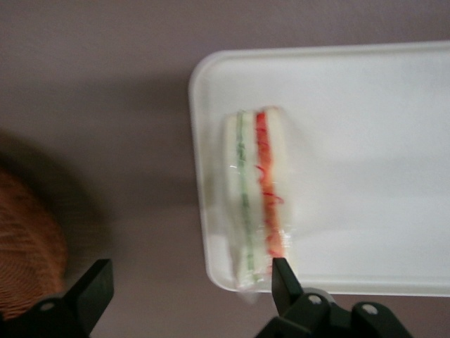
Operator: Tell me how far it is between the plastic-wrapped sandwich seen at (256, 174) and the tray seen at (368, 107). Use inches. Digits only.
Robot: 4.7
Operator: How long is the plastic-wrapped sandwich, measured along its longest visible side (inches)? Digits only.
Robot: 6.0
